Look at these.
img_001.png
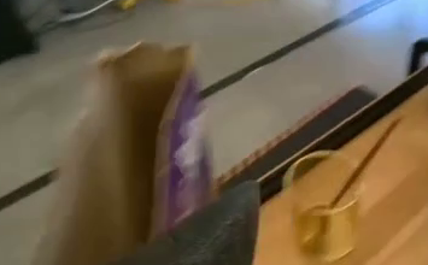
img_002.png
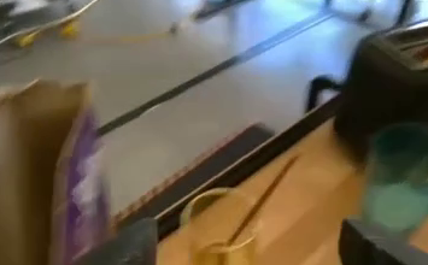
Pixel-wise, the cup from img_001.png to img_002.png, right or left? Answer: left
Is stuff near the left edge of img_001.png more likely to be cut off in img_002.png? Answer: yes
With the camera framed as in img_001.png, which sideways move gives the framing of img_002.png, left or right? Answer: right
